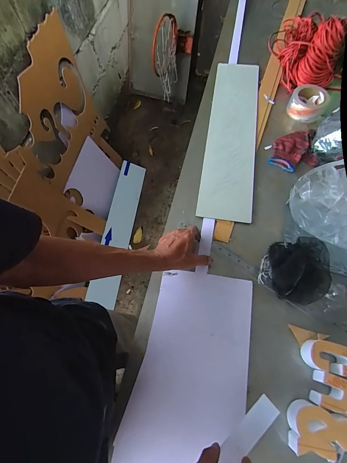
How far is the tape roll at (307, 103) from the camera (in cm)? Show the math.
Edge pixels: (287, 103), (328, 103)
True size ≈ 12.1 cm
Size in pixels = 328 - 287 = 41 px
Focal length ≈ 250 px
Distance = focal length * true size / size in pixels = 250 * 12.1 / 41 = 73.8 cm
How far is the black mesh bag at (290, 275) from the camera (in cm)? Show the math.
Edge pixels: (257, 278), (331, 278)
True size ≈ 15.6 cm
Size in pixels = 331 - 257 = 74 px
Distance = focal length * true size / size in pixels = 250 * 15.6 / 74 = 52.7 cm
